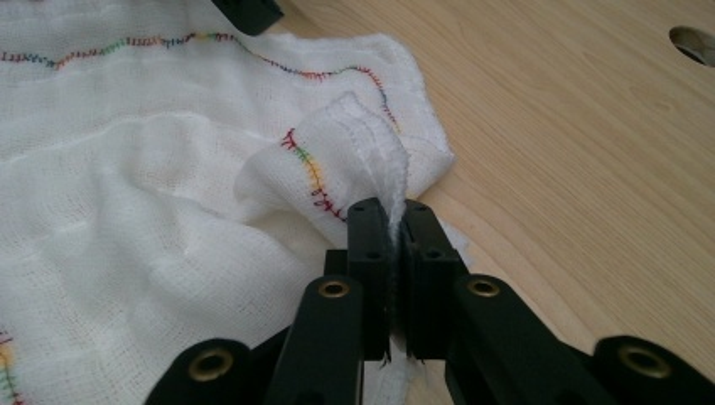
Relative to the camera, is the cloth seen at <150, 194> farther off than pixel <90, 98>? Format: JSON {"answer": false}
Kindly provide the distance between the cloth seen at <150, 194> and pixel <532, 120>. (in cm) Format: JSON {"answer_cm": 20.9}
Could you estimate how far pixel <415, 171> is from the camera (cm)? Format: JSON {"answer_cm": 17.4}
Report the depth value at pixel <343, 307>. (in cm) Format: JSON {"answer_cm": 6.4}
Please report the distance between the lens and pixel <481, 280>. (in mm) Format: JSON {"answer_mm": 71}
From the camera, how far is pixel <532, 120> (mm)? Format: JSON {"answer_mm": 221}
